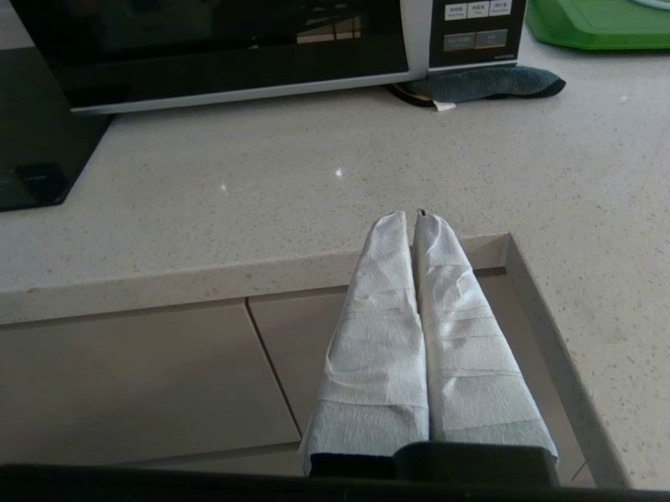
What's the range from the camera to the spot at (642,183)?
364 mm

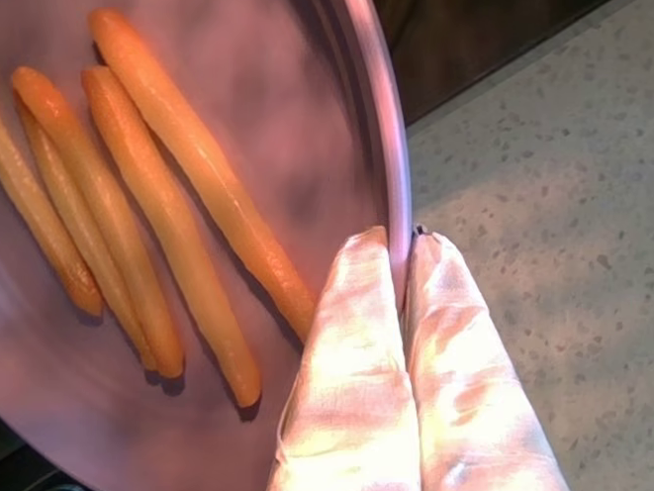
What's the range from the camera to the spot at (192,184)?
177 mm

